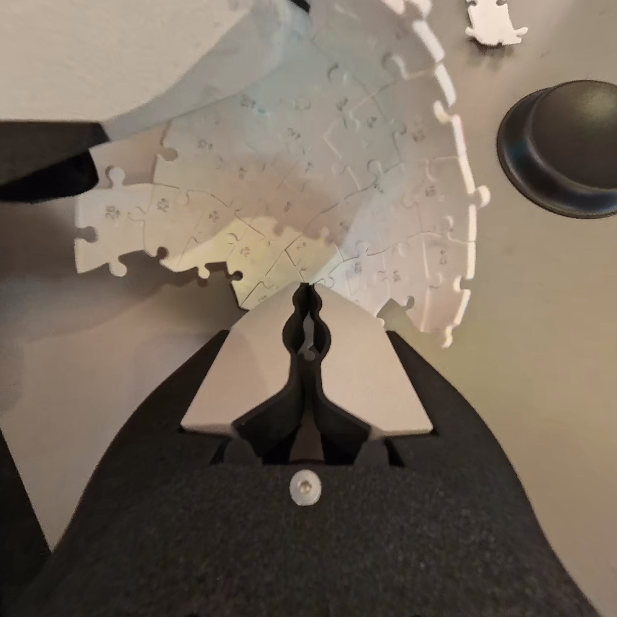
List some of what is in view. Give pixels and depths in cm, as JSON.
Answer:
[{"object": "bench", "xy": [534, 334], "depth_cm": 14.0}, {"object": "black stand", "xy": [567, 150], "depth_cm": 14.5}]

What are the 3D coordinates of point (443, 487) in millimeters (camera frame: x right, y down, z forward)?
(26, 34, 50)

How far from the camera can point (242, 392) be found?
0.072 m

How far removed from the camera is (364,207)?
0.118 meters

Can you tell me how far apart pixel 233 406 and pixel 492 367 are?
0.137 meters

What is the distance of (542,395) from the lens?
134 mm

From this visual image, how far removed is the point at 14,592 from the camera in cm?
12.5

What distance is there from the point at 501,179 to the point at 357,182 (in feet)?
0.357

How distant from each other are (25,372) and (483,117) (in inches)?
12.37

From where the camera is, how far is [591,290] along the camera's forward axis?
0.143m

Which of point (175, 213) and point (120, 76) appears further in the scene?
point (175, 213)

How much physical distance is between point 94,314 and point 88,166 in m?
0.106

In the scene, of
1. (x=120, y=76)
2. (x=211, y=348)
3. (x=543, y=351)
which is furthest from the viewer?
(x=543, y=351)

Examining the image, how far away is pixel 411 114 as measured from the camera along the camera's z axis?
0.257 ft

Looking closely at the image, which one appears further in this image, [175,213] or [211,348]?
[175,213]

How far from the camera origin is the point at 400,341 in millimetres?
91

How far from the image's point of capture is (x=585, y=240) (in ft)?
0.488

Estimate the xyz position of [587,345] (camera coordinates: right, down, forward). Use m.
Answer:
(0.149, 0.020, 0.138)
